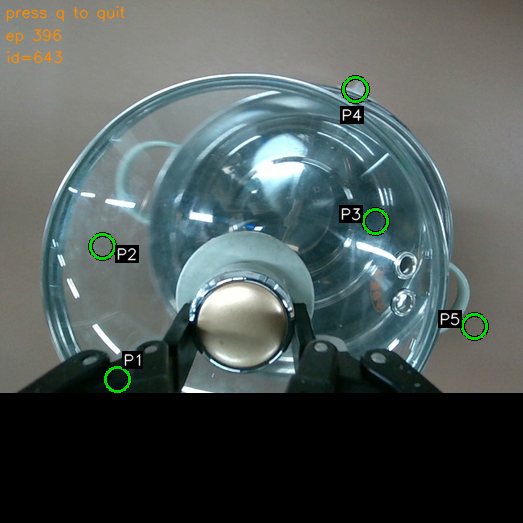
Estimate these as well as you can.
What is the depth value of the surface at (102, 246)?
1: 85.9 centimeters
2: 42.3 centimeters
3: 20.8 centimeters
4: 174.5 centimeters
3

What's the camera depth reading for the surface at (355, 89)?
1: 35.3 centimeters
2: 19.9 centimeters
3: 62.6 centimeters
1

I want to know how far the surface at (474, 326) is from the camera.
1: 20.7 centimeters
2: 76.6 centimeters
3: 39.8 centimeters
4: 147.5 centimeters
3

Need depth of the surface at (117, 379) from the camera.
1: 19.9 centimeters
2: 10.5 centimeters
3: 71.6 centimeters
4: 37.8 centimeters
2

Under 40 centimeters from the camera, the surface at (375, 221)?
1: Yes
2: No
1

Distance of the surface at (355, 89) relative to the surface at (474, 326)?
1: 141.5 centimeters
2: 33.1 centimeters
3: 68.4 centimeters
2

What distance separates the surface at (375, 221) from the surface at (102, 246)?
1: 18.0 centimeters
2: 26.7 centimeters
1

